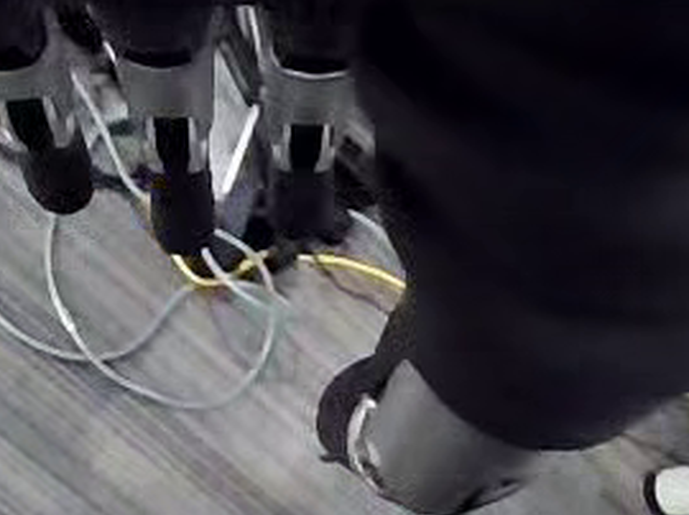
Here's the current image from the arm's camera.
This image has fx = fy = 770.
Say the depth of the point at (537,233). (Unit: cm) 7.0 cm.
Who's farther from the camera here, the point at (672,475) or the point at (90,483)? The point at (672,475).
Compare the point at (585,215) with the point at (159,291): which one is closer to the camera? The point at (585,215).
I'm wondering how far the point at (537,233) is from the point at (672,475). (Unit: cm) 90.8 cm.
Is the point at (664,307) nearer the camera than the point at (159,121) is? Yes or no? Yes.
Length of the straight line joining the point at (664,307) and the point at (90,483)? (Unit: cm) 58.9 cm.
